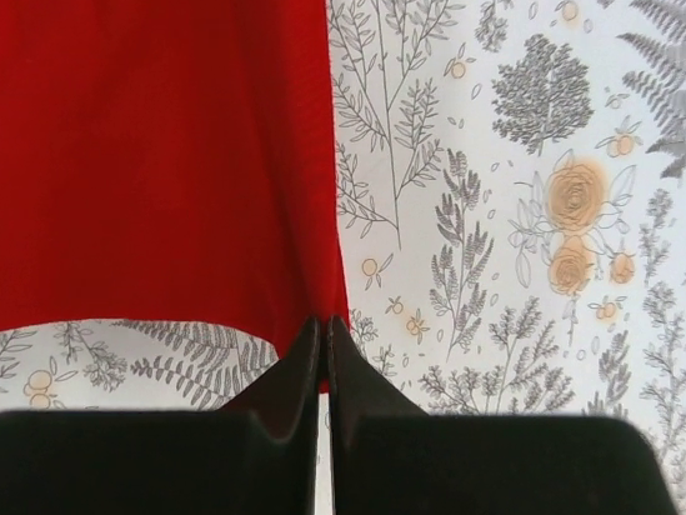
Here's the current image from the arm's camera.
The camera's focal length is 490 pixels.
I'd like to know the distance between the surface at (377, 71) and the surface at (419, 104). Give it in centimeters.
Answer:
approx. 2.6 cm
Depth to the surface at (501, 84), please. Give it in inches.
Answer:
approx. 10.0 in
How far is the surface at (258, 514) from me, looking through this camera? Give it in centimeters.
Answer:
approx. 4.3 cm
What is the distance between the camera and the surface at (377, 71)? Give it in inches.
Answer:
approx. 9.2 in
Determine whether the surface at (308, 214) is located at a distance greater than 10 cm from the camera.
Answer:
yes
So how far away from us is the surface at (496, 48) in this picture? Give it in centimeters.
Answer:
approx. 25.0 cm
